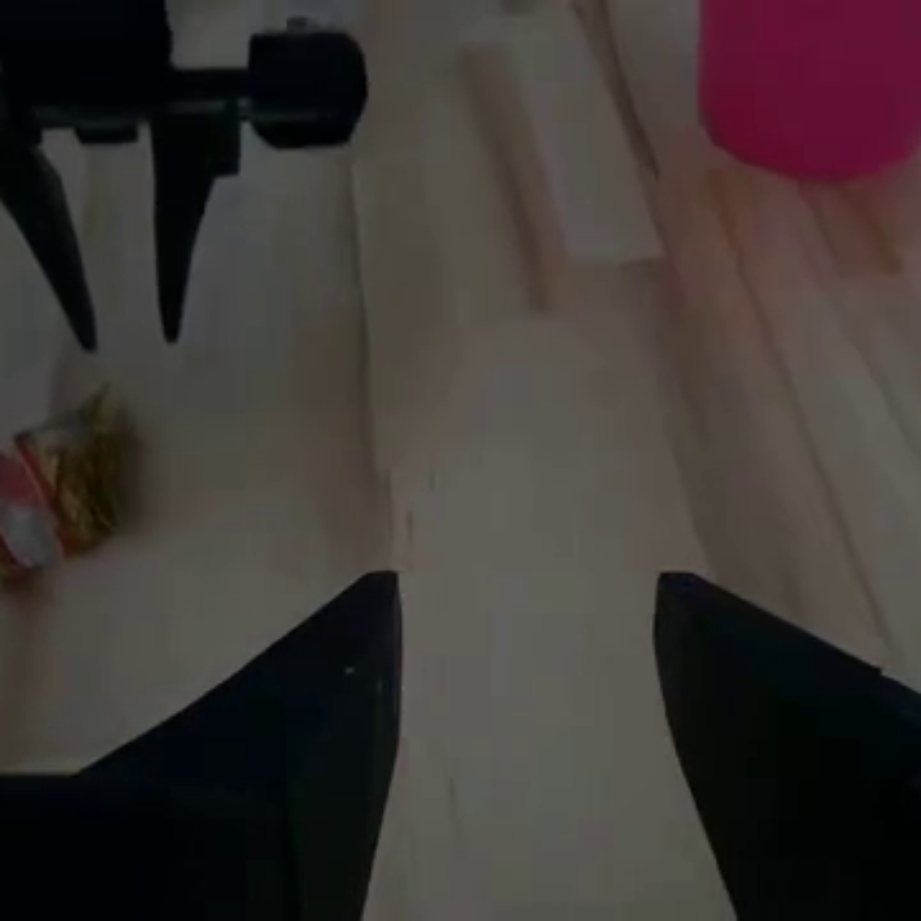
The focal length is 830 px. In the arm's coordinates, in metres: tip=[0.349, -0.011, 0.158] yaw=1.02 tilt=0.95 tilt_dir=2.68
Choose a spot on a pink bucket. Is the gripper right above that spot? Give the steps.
Pink bucket: at (827, 72)
Where the gripper would land: (559, 831)
Gap right in the image ≈ 0.127 m
Gap up in the image ≈ 0.275 m
Image right, in the arm's axes = (cos(yaw), sin(yaw)) = (cos(1.02), sin(1.02)) = (0.523, 0.852)
Image up, in the arm's axes = (-sin(yaw), cos(yaw)) = (-0.852, 0.523)
Move = gap right × image right + gap up × image up = 0.127 × (0.523, 0.852) + 0.275 × (-0.852, 0.523) = (-0.168, 0.252) m
New position = tip + move = (0.349, -0.011) + (-0.168, 0.252) = (0.181, 0.241) m
Distance to move = √((-0.168)² + 0.252²) = 0.303 m
Lined up (within 0.02 m)? 0.303 ≥ 0.02, so no
